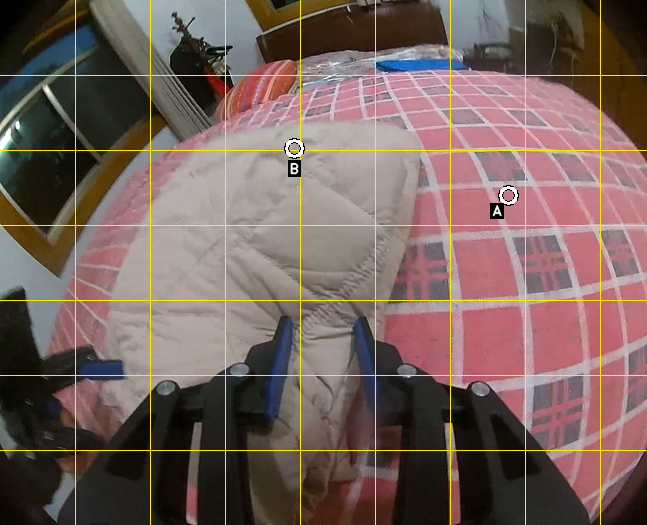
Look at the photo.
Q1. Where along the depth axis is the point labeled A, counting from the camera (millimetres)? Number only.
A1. 142

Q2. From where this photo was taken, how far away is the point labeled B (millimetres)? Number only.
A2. 173

